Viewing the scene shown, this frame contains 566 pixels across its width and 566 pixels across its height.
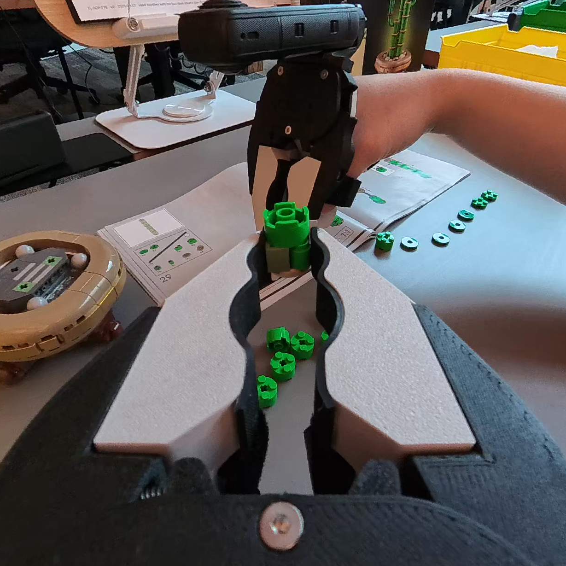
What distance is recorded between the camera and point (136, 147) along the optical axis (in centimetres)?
48.5

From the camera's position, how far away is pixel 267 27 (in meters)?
0.187

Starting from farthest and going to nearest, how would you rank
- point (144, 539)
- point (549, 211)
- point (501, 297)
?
point (549, 211), point (501, 297), point (144, 539)

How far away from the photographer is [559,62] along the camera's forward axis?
1.492ft

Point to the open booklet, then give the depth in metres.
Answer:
(180, 227), 0.357 metres

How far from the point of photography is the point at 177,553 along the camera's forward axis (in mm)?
50

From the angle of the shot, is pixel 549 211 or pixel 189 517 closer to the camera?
pixel 189 517

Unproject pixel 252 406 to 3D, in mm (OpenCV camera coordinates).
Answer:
(-6, 26, 79)

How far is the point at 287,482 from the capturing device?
0.648 ft

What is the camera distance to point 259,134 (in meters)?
0.280

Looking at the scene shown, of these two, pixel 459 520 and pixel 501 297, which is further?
pixel 501 297

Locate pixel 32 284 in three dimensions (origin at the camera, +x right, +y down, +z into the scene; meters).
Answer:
(-0.147, 0.000, 0.223)

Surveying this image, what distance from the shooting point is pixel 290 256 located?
0.426 feet

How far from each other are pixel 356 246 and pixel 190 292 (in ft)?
0.816

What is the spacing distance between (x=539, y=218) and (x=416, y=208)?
4.99 inches

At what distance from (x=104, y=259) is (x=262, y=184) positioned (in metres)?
0.124

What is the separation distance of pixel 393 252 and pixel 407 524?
0.302 meters

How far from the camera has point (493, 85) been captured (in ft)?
0.818
